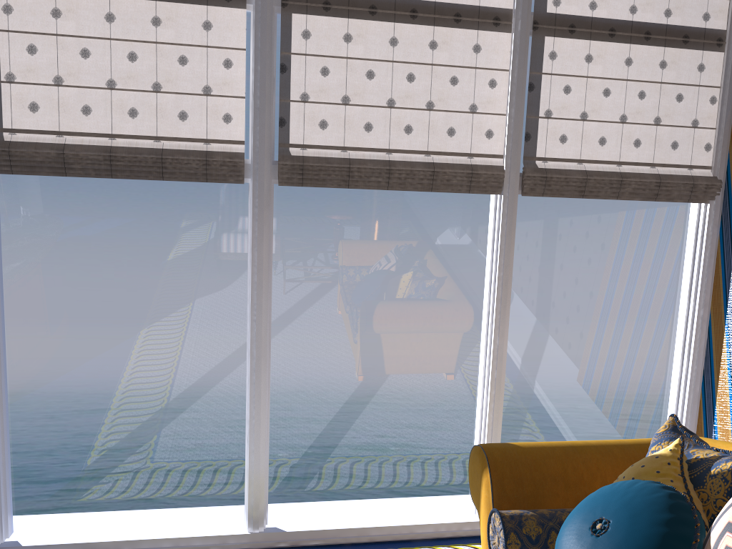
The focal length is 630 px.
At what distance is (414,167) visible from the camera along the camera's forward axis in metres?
3.73

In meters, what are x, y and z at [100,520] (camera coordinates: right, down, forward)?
(-2.49, 2.14, 5.67)

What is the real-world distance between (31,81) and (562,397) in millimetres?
26038

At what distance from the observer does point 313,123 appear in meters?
3.64

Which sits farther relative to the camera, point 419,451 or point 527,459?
point 419,451

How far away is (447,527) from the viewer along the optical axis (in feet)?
13.4

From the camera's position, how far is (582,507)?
6.43 feet

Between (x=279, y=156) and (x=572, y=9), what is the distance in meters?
1.97

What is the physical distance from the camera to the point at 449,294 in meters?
26.8

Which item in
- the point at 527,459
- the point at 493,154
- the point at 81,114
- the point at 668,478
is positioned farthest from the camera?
the point at 493,154

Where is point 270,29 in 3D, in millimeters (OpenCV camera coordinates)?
(-605, -1393, 3512)

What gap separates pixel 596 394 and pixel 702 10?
24.9m

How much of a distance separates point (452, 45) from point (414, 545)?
9.97 feet

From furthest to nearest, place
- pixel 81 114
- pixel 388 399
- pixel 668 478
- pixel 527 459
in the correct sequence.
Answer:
pixel 388 399
pixel 81 114
pixel 527 459
pixel 668 478

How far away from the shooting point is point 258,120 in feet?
11.7

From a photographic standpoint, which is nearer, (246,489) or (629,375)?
(246,489)

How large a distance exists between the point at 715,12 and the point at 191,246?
22.5 m

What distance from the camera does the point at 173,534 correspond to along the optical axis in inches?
152

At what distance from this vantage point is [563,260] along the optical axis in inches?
1075

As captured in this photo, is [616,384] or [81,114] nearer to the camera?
[81,114]

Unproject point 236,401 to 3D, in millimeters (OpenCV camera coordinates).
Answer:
(-5485, 4597, 24264)

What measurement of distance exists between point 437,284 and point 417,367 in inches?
141

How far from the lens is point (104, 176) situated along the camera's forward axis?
11.4 ft
